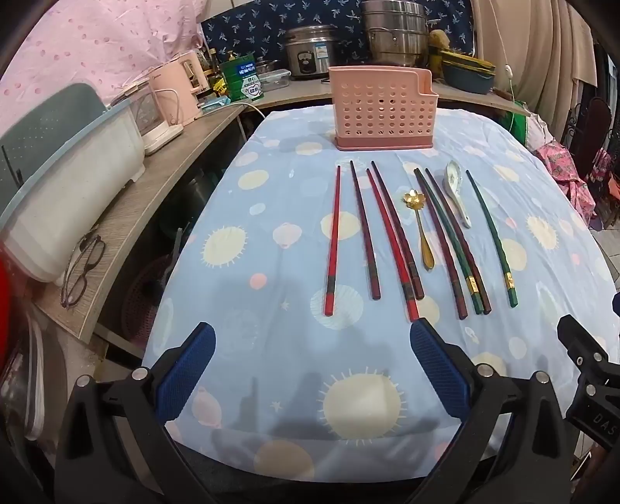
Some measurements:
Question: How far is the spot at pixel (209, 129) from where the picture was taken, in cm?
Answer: 50.5 cm

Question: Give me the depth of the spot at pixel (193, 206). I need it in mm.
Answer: 636 mm

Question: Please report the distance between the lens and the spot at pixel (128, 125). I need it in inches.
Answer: 12.9 in

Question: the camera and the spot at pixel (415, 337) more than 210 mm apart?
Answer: nope

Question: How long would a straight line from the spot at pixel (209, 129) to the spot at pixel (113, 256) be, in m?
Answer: 0.407 m

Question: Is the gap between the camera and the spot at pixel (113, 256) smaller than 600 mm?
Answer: yep

